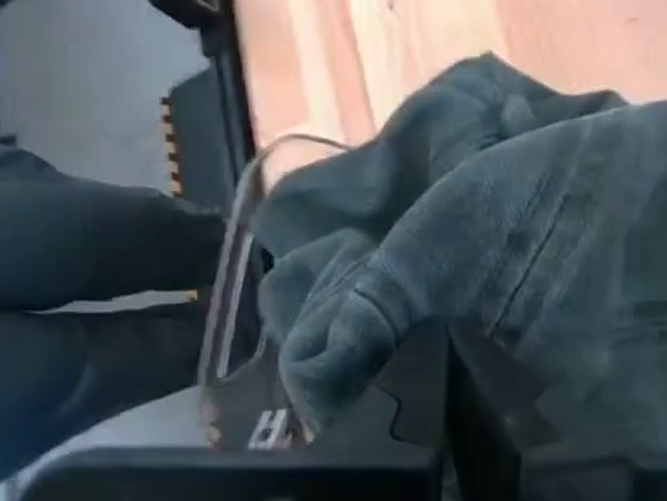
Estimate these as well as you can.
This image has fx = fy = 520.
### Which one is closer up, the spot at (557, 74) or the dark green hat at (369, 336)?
That would be the dark green hat at (369, 336).

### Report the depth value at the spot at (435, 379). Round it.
I'd estimate 7 cm.

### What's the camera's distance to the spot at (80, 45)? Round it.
About 208 cm from the camera.

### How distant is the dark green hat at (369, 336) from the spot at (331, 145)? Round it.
That's roughly 28 cm.

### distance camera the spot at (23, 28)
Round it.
Roughly 229 cm from the viewpoint.

